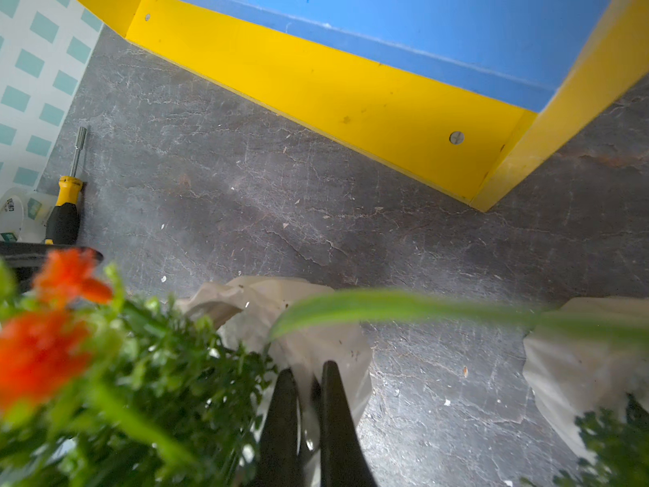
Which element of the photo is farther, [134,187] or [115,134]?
[115,134]

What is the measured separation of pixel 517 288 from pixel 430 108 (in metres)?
0.140

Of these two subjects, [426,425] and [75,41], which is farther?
[75,41]

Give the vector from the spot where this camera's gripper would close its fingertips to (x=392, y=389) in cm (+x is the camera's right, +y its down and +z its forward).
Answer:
(6.0, 5.9, 12.6)

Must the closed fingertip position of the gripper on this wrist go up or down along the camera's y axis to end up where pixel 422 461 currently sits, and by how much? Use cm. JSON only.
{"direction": "down", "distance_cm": 10.1}

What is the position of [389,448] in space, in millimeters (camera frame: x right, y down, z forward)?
(48, 146, 219)

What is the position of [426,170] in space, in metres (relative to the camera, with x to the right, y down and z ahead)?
(0.079, -0.054, 0.222)

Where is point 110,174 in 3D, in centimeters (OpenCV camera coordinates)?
(-30.4, -9.1, 35.7)

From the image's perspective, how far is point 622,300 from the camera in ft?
0.602

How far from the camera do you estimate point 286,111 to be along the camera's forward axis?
267mm

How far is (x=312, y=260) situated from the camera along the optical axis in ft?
0.827

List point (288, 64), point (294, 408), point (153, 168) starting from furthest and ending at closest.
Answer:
point (153, 168), point (288, 64), point (294, 408)

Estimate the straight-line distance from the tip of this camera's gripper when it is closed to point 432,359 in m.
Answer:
0.152

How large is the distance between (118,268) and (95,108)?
24.5cm

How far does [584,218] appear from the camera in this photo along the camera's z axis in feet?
0.645

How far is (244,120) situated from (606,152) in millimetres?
299

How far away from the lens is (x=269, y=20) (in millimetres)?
121

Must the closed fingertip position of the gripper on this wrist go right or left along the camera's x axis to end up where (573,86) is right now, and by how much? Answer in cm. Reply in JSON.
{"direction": "right", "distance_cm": 7.4}

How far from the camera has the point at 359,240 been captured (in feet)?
0.790

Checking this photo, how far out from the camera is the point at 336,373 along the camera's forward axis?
8.9 cm

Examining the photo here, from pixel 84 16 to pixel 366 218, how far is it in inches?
23.86

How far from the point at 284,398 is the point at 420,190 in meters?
0.194

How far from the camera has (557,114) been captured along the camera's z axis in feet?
0.293

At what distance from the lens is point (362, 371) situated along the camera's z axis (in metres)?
0.142

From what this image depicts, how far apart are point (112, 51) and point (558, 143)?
1.809 ft

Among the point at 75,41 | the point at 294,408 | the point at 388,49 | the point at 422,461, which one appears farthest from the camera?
the point at 75,41

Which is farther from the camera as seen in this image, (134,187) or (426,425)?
(134,187)
